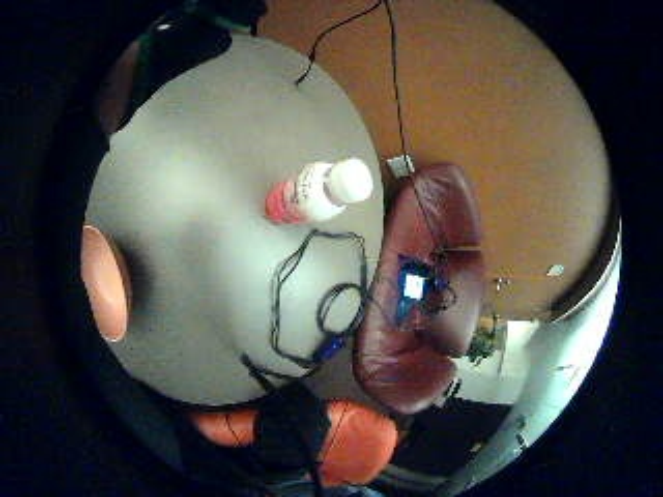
Please tell me the depth of the surface at (x=407, y=280) as seen from the camera.
1. 111cm 2. 231cm 3. 53cm
3
Please report the distance between the lens and the surface at (x=458, y=193).
1. 23cm 2. 35cm 3. 83cm 4. 54cm
4
For this image, determine the depth of the surface at (x=303, y=131).
1. 9cm 2. 55cm 3. 30cm 4. 16cm
3
